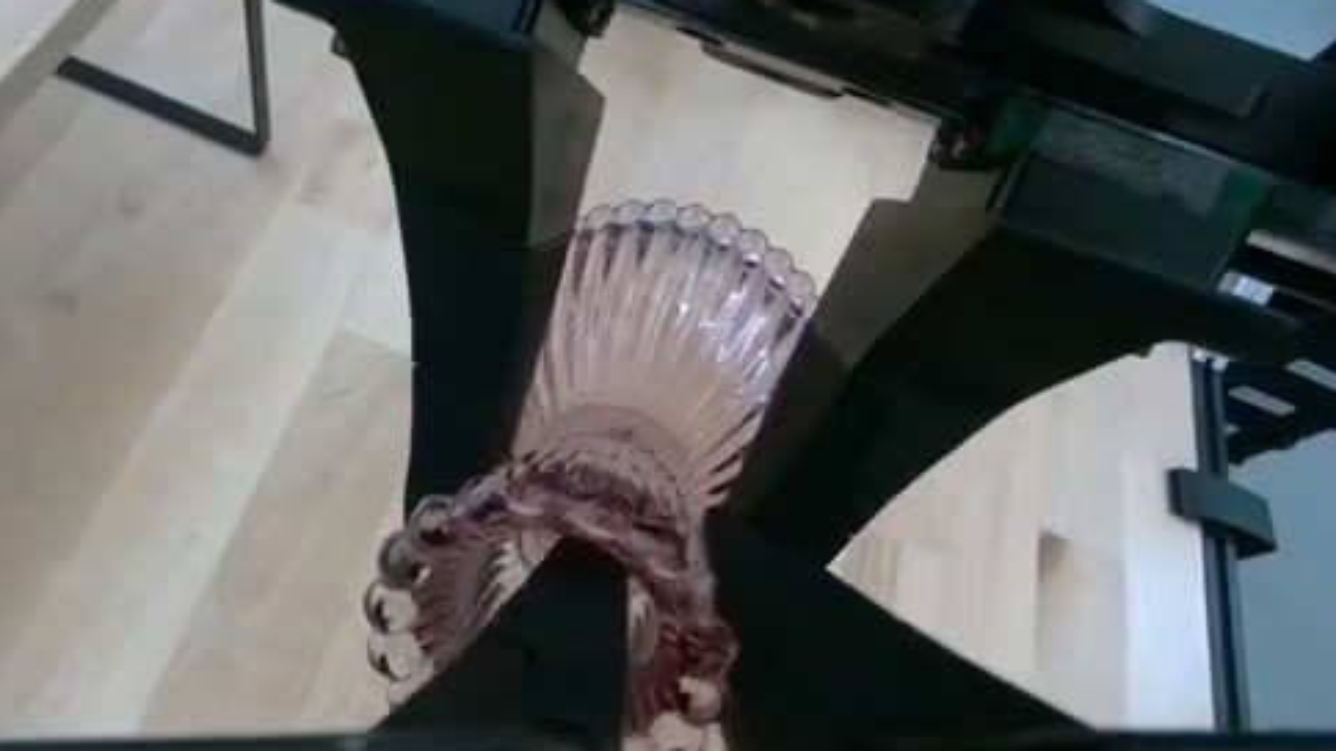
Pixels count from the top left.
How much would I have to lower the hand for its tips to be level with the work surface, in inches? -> 9.2
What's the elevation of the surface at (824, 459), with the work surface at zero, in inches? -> 9.5
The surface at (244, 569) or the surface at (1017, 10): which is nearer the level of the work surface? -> surface at (244, 569)
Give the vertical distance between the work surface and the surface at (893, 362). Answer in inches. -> 10.1
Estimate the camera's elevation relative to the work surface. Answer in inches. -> 13.2
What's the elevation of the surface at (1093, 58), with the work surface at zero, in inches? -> 11.2
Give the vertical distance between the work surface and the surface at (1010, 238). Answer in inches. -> 10.8
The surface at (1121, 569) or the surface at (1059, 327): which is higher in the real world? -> surface at (1059, 327)
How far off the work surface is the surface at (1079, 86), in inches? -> 11.1
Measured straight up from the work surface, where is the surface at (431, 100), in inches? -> 10.4
